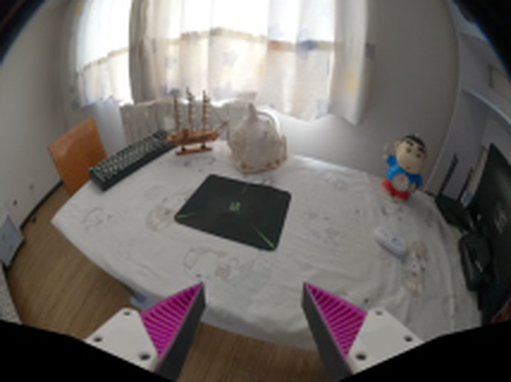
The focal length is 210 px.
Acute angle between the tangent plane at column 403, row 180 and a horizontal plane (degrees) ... 88
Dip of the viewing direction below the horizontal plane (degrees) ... 39
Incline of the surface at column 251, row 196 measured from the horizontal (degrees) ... 0
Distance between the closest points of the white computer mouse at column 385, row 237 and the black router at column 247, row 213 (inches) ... 9.1
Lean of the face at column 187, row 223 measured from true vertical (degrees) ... 90
